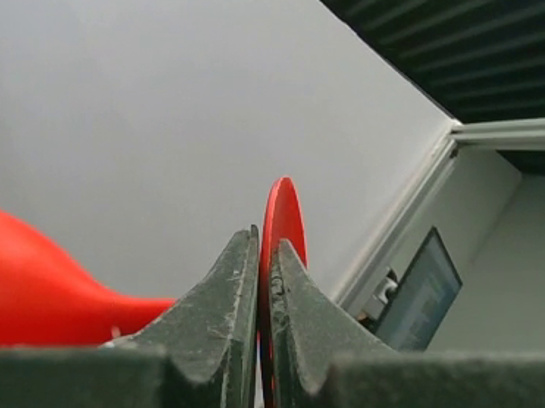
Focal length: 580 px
Which is closer: pixel (432, 88), pixel (156, 99)?
a) pixel (156, 99)
b) pixel (432, 88)
a)
Is the gap between the camera and pixel (71, 212) smaller than 0.4 metres?
a) No
b) Yes
a)
Depth check: which is nearer the camera, pixel (175, 119) or pixel (106, 313)?
a) pixel (175, 119)
b) pixel (106, 313)
b)
Checking: how far is pixel (105, 5) from my camera right now?
a) 0.452 metres
b) 0.801 metres
b)
How far off is pixel (290, 3) from whoever took this picture?
a) 2.605 metres
b) 1.802 metres
c) 0.862 metres
d) 1.247 metres
c)
For the log: distance between pixel (106, 313) and pixel (290, 3)?
a) 0.777 metres
b) 0.456 metres
a)
need distance pixel (105, 5) to pixel (156, 99)
a) 0.150 metres
b) 0.311 metres
c) 0.073 metres
d) 0.035 metres
a)
I'm wondering how far pixel (175, 119) is from pixel (71, 212).
a) 0.200 metres
b) 0.379 metres
a)
